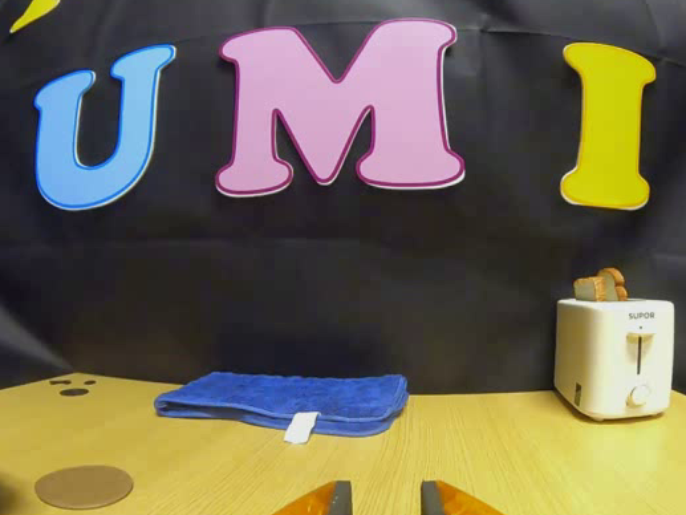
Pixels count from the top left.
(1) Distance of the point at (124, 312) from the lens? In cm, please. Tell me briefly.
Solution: The range from the camera to the point at (124, 312) is 72.3 cm.
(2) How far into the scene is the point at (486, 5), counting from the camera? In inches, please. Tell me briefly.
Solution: The distance from the camera to the point at (486, 5) is 22.2 in.
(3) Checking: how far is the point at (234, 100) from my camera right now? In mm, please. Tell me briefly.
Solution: From where the picture was taken, the point at (234, 100) is about 640 mm away.
